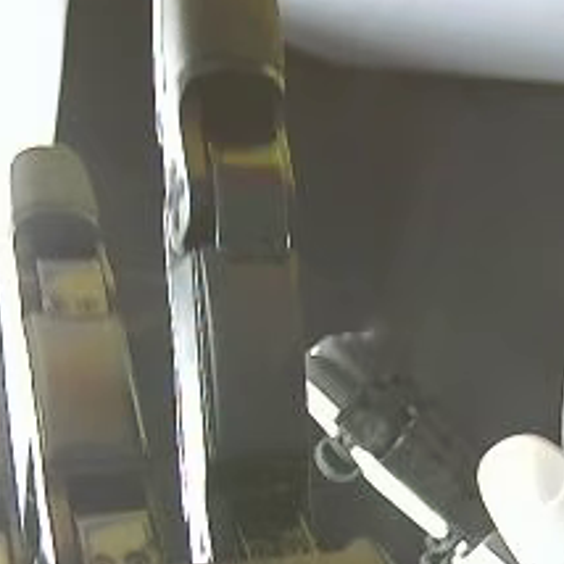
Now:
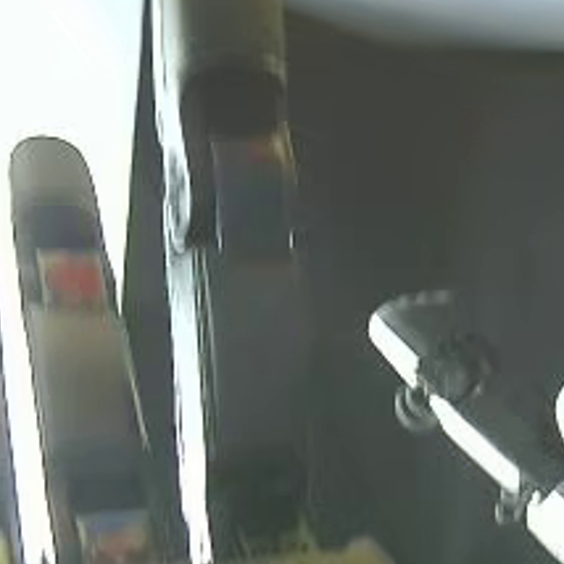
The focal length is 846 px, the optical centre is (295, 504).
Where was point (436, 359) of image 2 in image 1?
[356, 411]
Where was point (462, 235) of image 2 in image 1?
[398, 265]
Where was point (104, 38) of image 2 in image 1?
[27, 48]
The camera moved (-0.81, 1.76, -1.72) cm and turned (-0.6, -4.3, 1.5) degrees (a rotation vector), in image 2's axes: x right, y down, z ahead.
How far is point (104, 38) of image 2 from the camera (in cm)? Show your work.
Match in image 1: (27, 48)
Lens distortion: too large to triangulate
Depth by eye: about 45.8 cm
